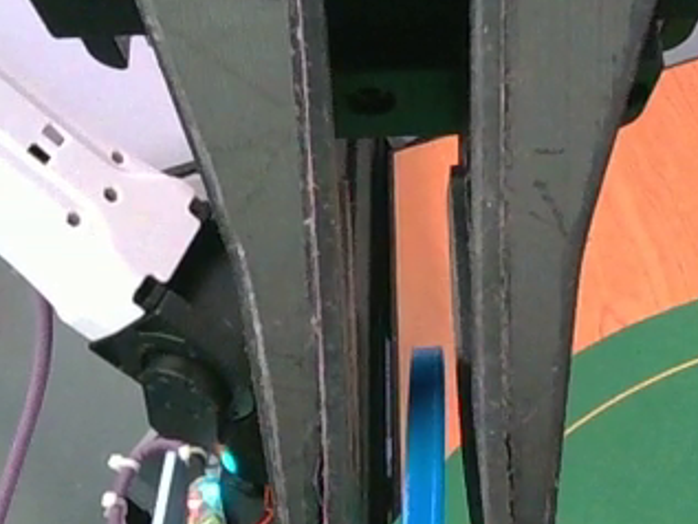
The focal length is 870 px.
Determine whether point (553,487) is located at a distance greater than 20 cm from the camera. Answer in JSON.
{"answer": false}

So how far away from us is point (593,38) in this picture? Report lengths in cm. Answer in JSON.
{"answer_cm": 8.2}

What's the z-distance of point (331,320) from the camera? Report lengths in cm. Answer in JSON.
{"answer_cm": 8.4}

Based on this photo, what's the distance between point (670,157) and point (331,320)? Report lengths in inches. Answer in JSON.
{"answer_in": 18.6}

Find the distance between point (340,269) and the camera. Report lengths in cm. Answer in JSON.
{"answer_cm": 8.5}

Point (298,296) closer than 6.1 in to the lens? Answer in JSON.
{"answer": true}

